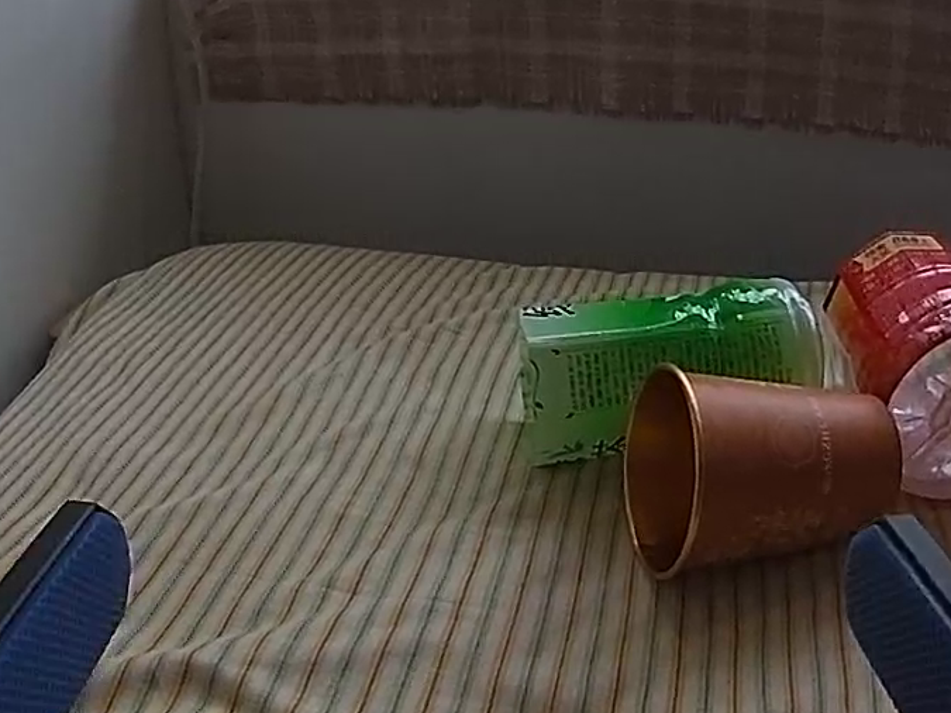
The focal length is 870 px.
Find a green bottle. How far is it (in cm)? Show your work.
Location: (588, 354)
Opposite edges: (520, 387), (820, 351)
Apparent span = sqrt((820 - 520)**2 + (387 - 351)**2) = 302 px
Real span ~ 11.6 cm
Distance = focal length * real span / apparent span = 870 * 11.6 / 302 = 33.4 cm
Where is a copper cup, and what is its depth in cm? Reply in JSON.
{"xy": [737, 469], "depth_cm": 24.9}
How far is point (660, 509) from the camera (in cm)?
29.8
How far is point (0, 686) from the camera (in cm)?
7.1
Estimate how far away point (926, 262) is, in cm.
32.1
